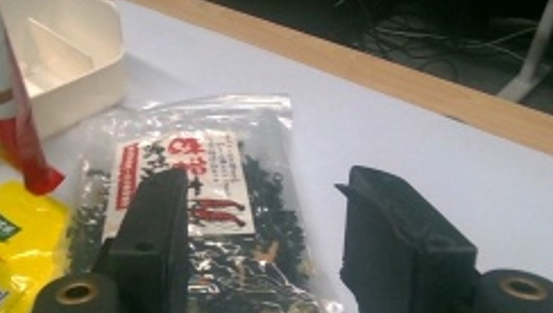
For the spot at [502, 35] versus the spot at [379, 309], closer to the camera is the spot at [379, 309].
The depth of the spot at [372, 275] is 0.087 metres.
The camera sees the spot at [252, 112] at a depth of 0.449 metres.
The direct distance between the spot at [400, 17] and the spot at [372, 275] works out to 2.257 metres.
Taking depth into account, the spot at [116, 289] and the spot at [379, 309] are 0.044 metres apart.
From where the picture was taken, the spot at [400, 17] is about 2.197 metres away.
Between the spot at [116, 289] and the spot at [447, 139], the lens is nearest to the spot at [116, 289].
